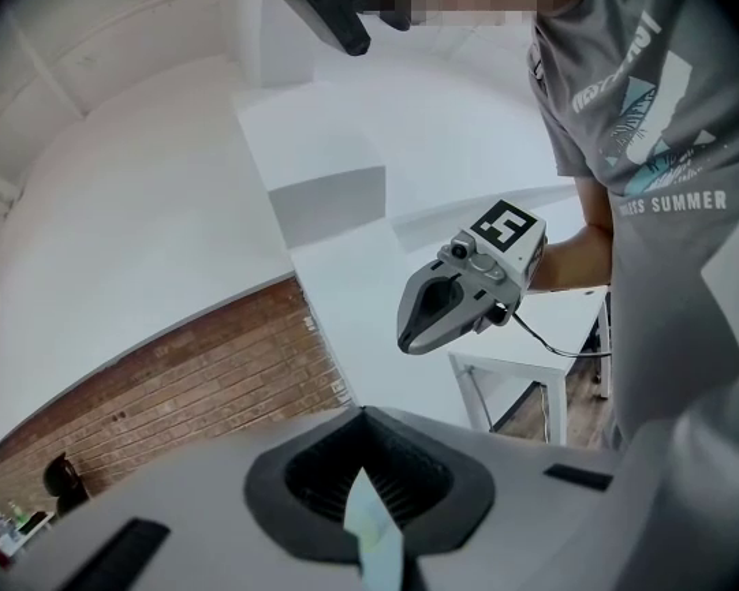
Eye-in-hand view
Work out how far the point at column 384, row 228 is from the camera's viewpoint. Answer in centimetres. From the lens, the point at column 384, row 228 is about 79.9cm away.
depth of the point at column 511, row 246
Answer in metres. The estimated depth of the point at column 511, row 246 from the camera is 0.183m.
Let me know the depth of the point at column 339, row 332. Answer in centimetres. From the lens, the point at column 339, row 332 is about 69.5cm away.
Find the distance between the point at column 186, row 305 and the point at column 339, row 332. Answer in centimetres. The point at column 186, row 305 and the point at column 339, row 332 sit about 55.9cm from each other.
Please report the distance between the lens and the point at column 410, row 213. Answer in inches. The z-distance from the camera to the point at column 410, row 213 is 36.4in.
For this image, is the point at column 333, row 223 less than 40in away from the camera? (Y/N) Y.
